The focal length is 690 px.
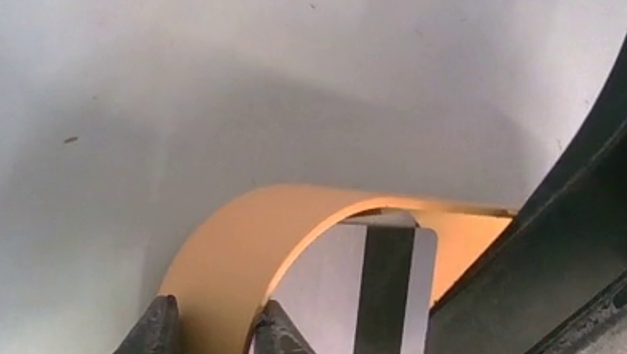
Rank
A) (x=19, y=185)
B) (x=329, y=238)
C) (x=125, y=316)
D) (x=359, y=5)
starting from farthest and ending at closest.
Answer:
(x=359, y=5) → (x=329, y=238) → (x=125, y=316) → (x=19, y=185)

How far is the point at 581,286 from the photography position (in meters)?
0.186

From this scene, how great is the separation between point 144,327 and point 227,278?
27 mm

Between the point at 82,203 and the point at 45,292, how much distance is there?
0.071 ft

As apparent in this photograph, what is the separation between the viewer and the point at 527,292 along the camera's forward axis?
183 mm

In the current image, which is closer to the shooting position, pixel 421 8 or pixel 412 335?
pixel 412 335

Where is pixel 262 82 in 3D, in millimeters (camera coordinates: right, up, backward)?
(-14, 25, -183)

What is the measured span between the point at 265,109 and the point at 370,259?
49mm

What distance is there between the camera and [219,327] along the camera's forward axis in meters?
0.134

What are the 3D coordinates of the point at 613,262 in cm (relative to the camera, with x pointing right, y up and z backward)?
(7.6, -2.2, -18.6)

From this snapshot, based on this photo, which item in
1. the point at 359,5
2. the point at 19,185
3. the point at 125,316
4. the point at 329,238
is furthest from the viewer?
the point at 359,5

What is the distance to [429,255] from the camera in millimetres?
189

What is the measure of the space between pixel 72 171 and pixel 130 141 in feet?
0.052

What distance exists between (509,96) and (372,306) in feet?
0.382

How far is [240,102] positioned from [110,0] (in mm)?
43

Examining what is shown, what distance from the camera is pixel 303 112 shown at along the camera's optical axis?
194 millimetres

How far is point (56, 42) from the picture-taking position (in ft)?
0.465

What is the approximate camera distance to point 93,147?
15.0cm

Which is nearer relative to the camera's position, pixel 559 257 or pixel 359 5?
pixel 559 257

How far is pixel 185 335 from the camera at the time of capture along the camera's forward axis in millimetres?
141

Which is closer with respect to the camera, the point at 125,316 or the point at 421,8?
the point at 125,316

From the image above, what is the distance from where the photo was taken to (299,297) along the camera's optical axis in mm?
175

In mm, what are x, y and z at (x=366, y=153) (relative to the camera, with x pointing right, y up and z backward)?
(15, 7, -214)
